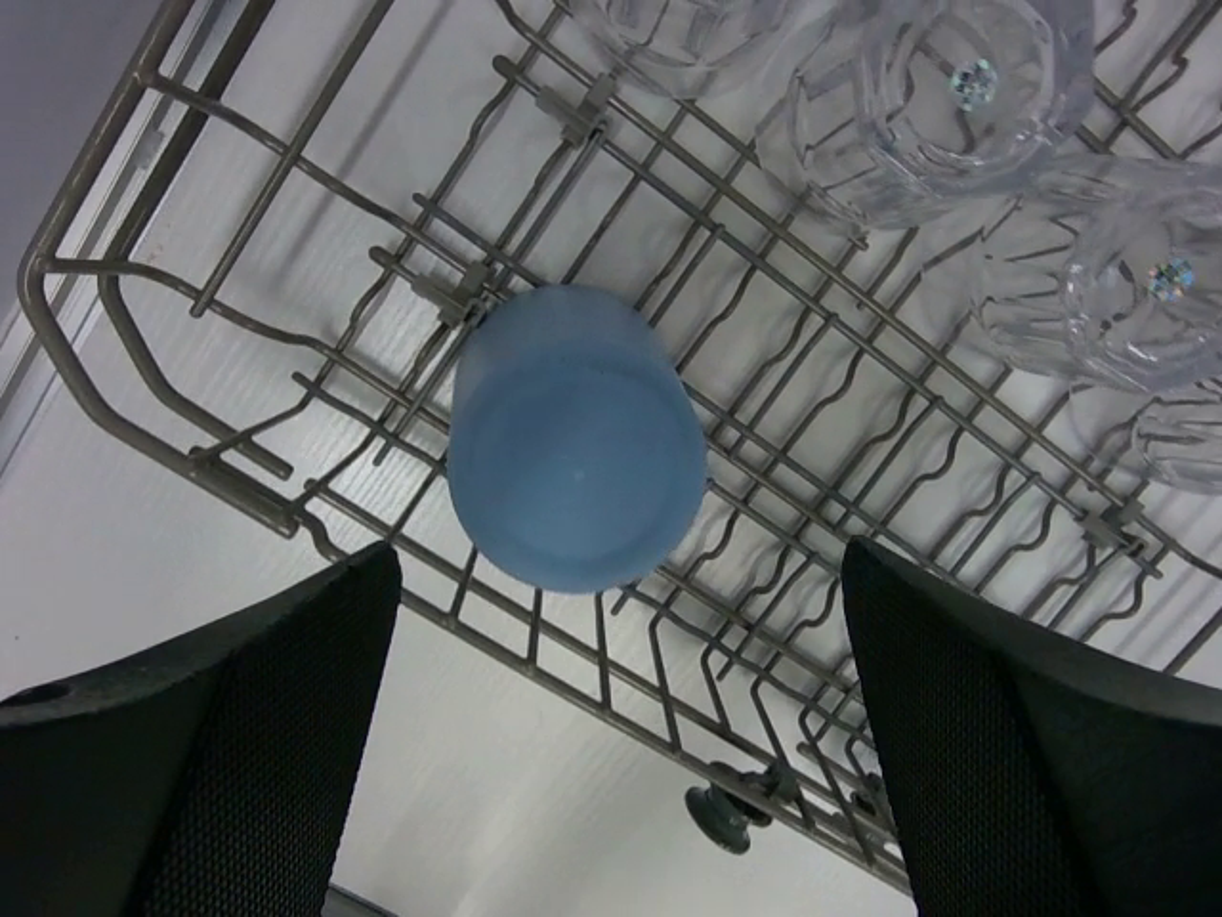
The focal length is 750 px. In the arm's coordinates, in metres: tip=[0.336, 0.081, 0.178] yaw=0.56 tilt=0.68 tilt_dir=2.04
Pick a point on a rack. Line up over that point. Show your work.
Rack: pixel (850, 411)
Spot straight below the gripper: (606, 518)
Error right in the image ≈ 0.109 m
Error up in the image ≈ 0.005 m
Image right, in the arm's axes = (cos(yaw), sin(yaw)) = (cos(0.56), sin(0.56)) = (0.847, 0.531)
Image up, in the arm's axes = (-sin(yaw), cos(yaw)) = (-0.531, 0.847)
Move = error right × image right + error up × image up = 0.109 × (0.847, 0.531) + 0.005 × (-0.531, 0.847) = (0.090, 0.062) m
Target = tip + move = (0.336, 0.081) + (0.090, 0.062) = (0.426, 0.143) m
Distance to move = √(0.090² + 0.062²) = 0.109 m
Lined up already (within 0.02 m)? 0.109 ≥ 0.02, so no
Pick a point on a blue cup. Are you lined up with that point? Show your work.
Blue cup: pixel (575, 428)
Spot straight below the gripper: (606, 518)
Error right in the image ≈ -0.007 m
Error up in the image ≈ 0.021 m
Image right, in the arm's axes = (cos(yaw), sin(yaw)) = (cos(0.56), sin(0.56)) = (0.847, 0.531)
Image up, in the arm's axes = (-sin(yaw), cos(yaw)) = (-0.531, 0.847)
Move = error right × image right + error up × image up = -0.007 × (0.847, 0.531) + 0.021 × (-0.531, 0.847) = (-0.017, 0.014) m
Target = tip + move = (0.336, 0.081) + (-0.017, 0.014) = (0.319, 0.095) m
Distance to move = √((-0.017)² + 0.014²) = 0.022 m
Lined up (within 0.02 m)? 0.022 ≥ 0.02, so no
